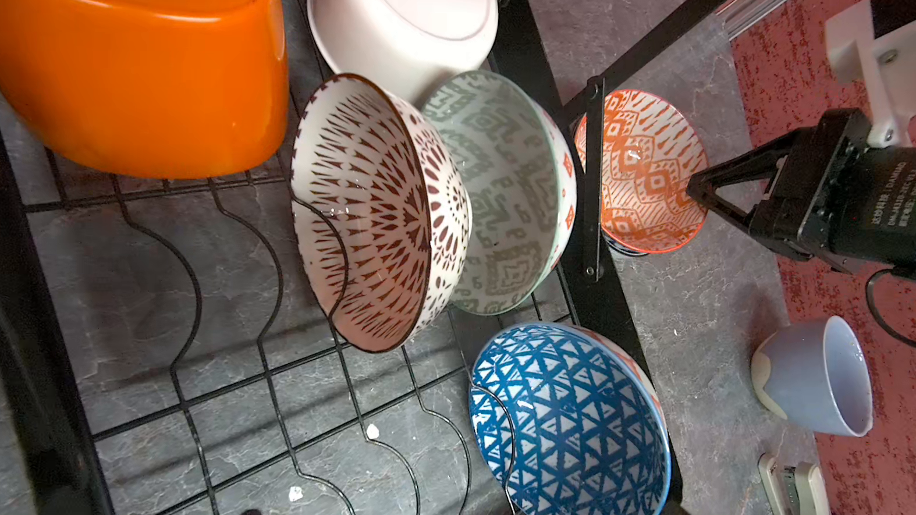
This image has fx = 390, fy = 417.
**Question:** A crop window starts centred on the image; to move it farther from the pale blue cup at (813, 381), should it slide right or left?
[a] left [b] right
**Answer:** a

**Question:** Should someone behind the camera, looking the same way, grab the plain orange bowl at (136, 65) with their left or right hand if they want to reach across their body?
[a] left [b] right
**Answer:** b

